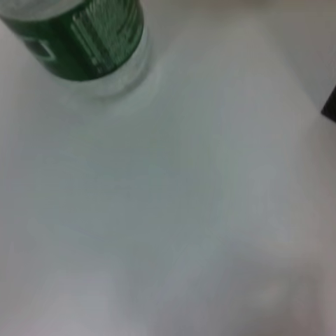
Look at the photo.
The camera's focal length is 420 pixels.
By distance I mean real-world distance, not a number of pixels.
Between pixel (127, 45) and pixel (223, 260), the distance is 4.3 in.
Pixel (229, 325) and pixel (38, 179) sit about 4.7 in from each other.
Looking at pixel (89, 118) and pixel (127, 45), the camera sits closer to pixel (127, 45).
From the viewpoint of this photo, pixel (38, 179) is 8.7 in away.
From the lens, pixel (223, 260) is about 7.9 in away.
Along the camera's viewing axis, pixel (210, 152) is 8.4 in out.
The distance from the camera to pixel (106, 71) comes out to 7.7 in.
